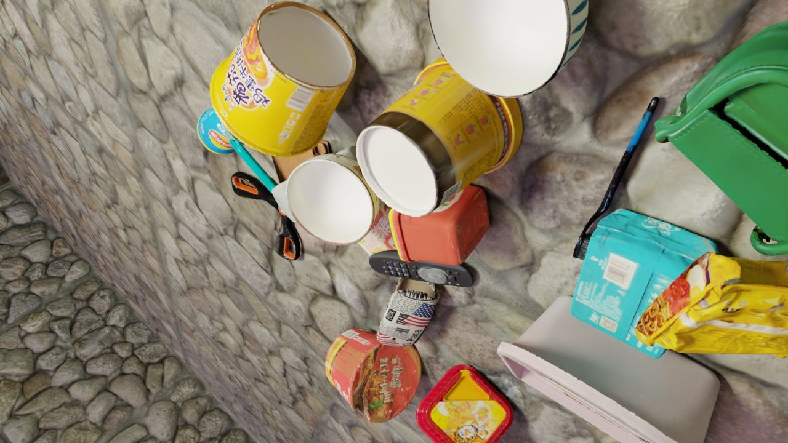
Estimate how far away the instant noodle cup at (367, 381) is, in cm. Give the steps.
Opposite edges: (325, 373), (421, 373)
Real size ≈ 15.7 cm
Size in the image = 421 - 325 = 96 px
Focal length ≈ 560 px
Distance from the camera = focal length · real size / size in the image = 560 · 15.7 / 96 = 91.6 cm
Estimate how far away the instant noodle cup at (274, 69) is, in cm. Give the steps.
Opposite edges: (316, 9), (248, 146)
Real size ≈ 16.3 cm
Size in the image = √((316 - 248)² + (146 - 9)²) = 153 px
Distance from the camera = focal length · real size / size in the image = 560 · 16.3 / 153 = 59.7 cm
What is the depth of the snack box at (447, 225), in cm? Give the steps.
Opposite edges: (389, 222), (489, 222)
Real size ≈ 10.6 cm
Size in the image = 489 - 389 = 100 px
Distance from the camera = focal length · real size / size in the image = 560 · 10.6 / 100 = 59.4 cm
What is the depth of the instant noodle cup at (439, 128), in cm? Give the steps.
Opposite edges: (397, 211), (512, 98)
Real size ≈ 14.7 cm
Size in the image = √((512 - 397)² + (211 - 98)²) = 161 px
Distance from the camera = focal length · real size / size in the image = 560 · 14.7 / 161 = 51.1 cm
